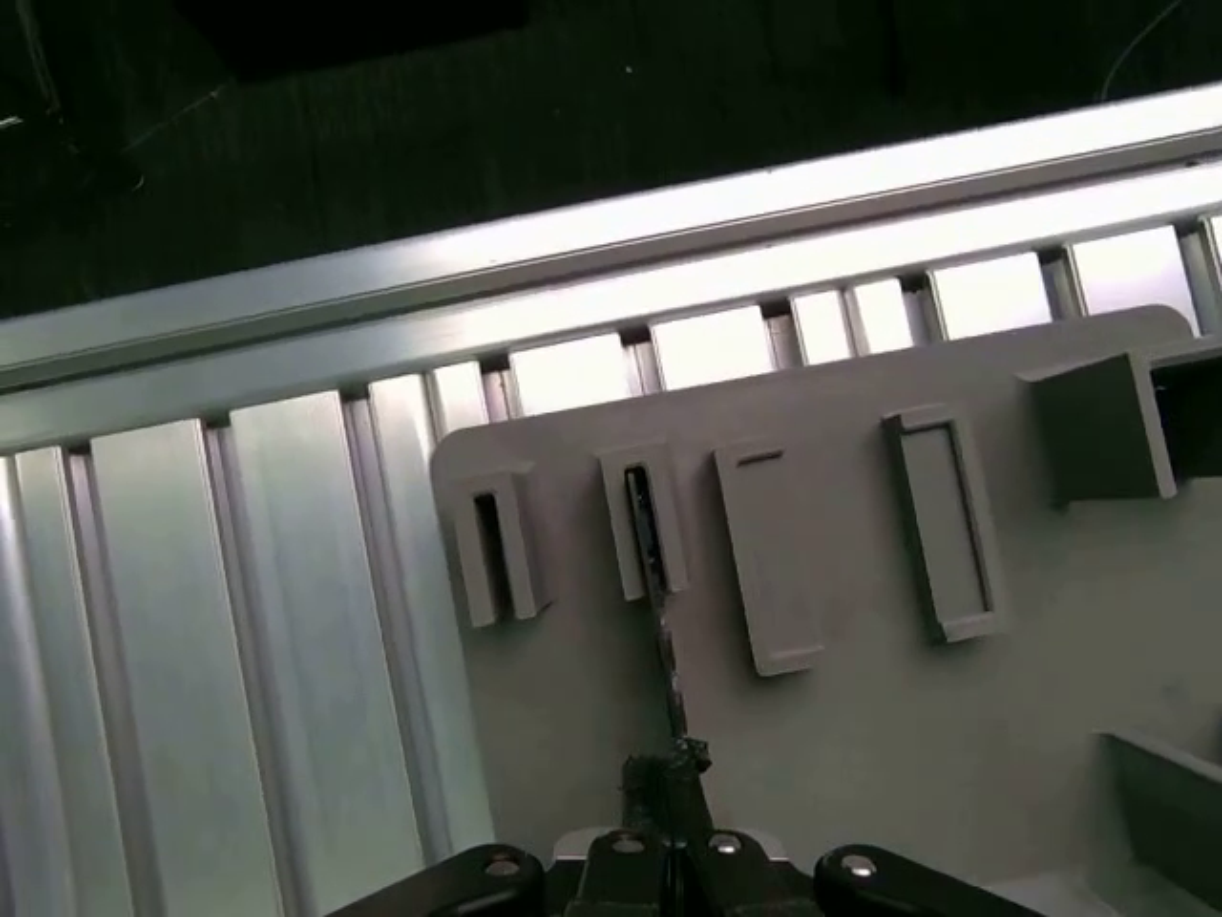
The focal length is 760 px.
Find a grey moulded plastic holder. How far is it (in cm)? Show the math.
Location: (1131, 428)
Endpoints: (1123, 352), (1140, 496)
Span in pixels = √((1140 − 1123)² + (496 − 352)²) = 145 px
Physical span ≈ 3.2 cm
Depth = focal length × physical span ÷ span in pixels = 760 × 3.2 ÷ 145 = 16.8 cm
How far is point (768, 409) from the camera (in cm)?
20.1
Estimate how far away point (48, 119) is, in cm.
91.5
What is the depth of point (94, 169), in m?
1.013
